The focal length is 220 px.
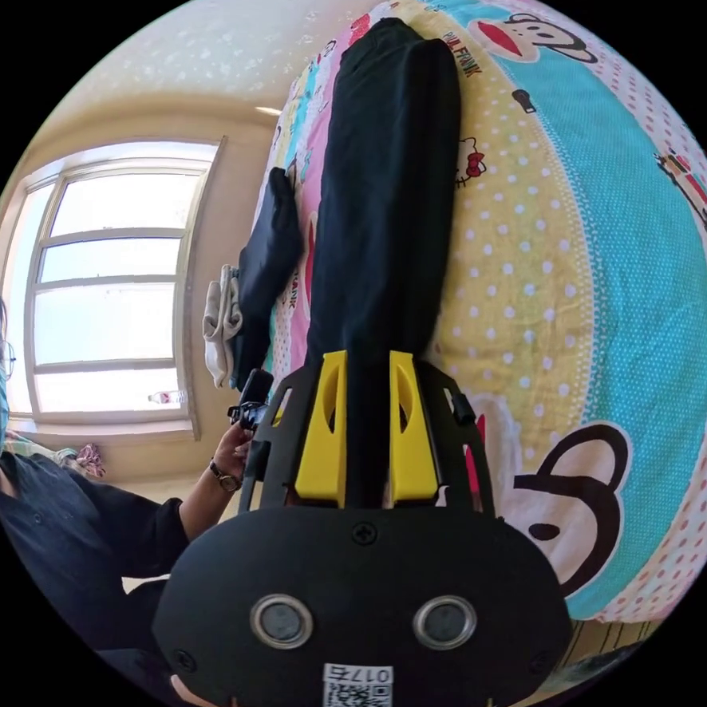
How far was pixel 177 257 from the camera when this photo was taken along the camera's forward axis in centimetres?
78.2

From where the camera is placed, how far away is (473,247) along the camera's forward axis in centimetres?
10.7

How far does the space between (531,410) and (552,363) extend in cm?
2.5

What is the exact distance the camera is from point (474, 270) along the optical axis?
10.8cm

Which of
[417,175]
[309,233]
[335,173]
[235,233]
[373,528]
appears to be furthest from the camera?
[235,233]

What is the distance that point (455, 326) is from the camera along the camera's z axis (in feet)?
0.39

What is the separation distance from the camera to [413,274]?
0.13m

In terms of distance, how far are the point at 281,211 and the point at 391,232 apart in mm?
261

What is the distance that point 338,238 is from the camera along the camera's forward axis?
0.519ft

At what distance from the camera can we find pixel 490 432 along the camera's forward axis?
3.93 inches

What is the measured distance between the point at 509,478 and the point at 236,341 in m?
0.46

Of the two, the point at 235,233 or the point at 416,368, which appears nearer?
the point at 416,368

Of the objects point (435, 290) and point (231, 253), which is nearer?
point (435, 290)

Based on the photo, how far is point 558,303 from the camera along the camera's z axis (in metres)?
0.07

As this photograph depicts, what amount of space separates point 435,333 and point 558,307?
0.07m

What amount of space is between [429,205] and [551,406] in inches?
5.15

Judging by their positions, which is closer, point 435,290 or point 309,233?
point 435,290

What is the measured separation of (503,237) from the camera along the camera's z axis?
92 mm

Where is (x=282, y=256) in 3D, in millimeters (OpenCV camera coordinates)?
(-101, -138, 294)

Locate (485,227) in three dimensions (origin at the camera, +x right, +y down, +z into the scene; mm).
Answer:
(72, -71, 99)

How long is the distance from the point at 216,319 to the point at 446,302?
421 mm

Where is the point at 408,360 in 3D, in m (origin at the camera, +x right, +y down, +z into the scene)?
(0.028, 0.003, 0.108)

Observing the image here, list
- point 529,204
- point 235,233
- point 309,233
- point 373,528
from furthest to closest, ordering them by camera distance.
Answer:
1. point 235,233
2. point 309,233
3. point 529,204
4. point 373,528
